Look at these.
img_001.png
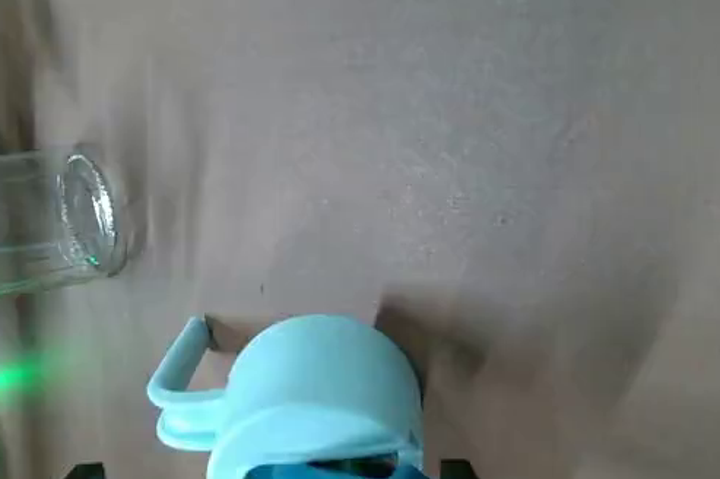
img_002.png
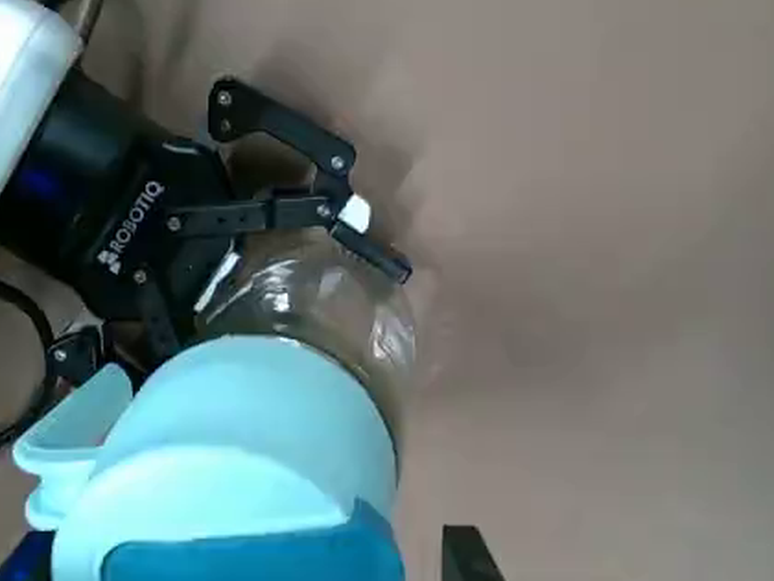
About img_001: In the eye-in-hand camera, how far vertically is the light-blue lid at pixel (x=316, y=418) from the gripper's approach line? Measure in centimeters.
1.9 centimeters up.
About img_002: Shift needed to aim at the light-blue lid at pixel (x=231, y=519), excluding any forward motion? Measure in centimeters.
0.2 centimeters to the left and 2.0 centimeters up.
